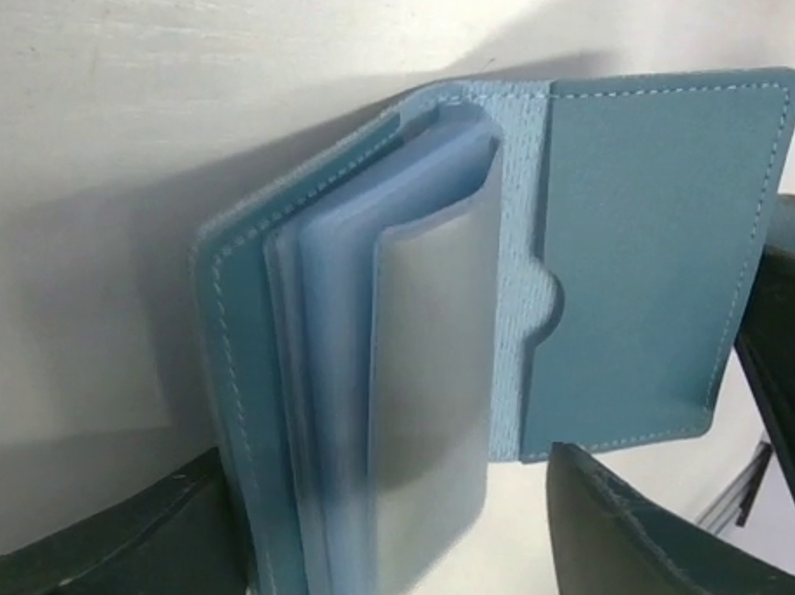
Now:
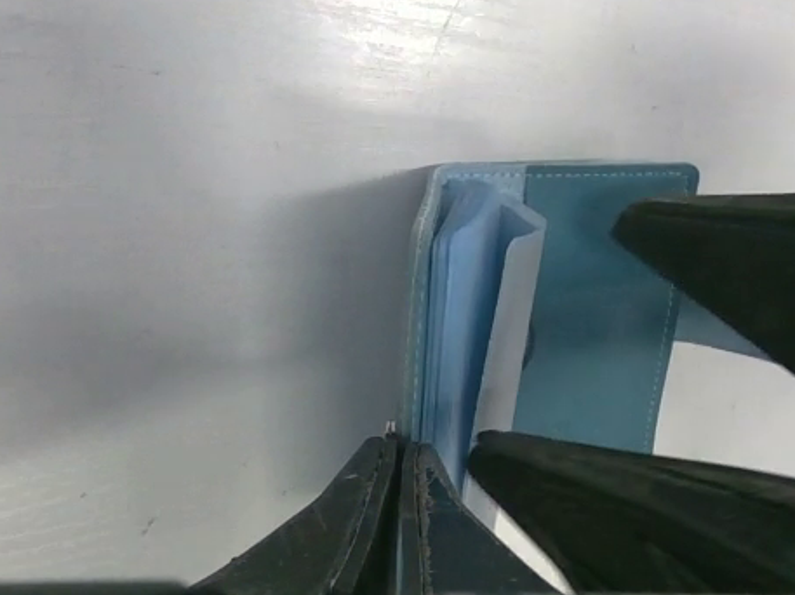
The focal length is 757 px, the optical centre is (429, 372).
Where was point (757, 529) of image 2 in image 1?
moved
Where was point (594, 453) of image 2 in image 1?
moved
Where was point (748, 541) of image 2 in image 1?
moved
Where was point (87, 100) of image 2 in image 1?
out of view
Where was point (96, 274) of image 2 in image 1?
out of view
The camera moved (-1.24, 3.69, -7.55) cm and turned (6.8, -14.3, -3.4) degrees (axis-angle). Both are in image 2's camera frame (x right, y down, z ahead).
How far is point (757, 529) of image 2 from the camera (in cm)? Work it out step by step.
Match in image 1: it moved, so can't triangulate
Depth ≈ 11.9 cm
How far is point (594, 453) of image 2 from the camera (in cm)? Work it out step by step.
Match in image 1: it moved, so can't triangulate
Depth ≈ 13.7 cm
